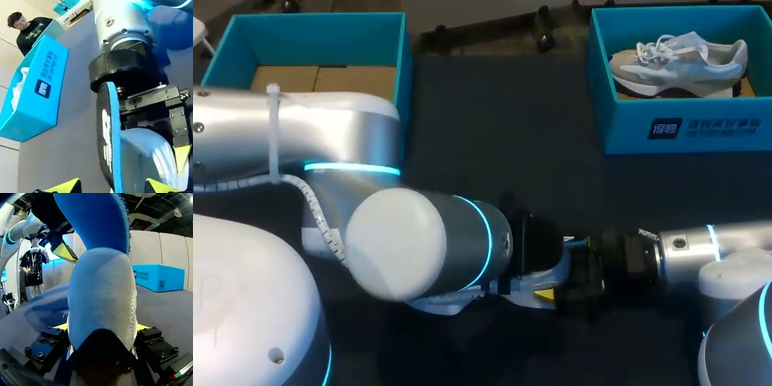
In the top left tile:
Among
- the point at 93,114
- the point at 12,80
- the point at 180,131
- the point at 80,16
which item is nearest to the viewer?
the point at 180,131

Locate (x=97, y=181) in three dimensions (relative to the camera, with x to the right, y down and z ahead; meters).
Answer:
(-0.001, 0.167, 0.256)

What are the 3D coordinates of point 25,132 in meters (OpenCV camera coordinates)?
(-0.261, 0.118, 0.483)

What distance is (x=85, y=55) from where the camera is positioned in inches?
20.19

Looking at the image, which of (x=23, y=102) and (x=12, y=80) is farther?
(x=12, y=80)

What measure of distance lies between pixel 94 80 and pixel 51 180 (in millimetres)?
342

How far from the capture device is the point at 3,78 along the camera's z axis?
187.5cm

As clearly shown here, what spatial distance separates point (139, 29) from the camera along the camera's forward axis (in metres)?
0.195

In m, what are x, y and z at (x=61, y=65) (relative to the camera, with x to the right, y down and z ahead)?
(-0.139, -0.125, 0.566)

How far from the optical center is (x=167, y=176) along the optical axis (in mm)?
116

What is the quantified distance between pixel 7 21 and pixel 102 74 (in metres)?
1.883

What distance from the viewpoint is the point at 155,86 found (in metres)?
0.178

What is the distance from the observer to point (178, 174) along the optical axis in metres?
0.136

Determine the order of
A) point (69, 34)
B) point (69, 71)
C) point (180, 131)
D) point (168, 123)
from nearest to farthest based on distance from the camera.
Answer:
point (180, 131) → point (168, 123) → point (69, 71) → point (69, 34)

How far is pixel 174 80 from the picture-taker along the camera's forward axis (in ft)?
0.805

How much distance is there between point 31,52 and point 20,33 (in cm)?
134.5

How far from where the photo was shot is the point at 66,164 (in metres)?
0.338

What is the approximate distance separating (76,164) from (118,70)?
0.860 feet

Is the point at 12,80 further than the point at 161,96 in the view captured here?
Yes

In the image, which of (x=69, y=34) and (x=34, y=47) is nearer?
(x=34, y=47)

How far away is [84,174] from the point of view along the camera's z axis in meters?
0.287

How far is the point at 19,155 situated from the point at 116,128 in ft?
2.125

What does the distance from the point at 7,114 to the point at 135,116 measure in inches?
22.61
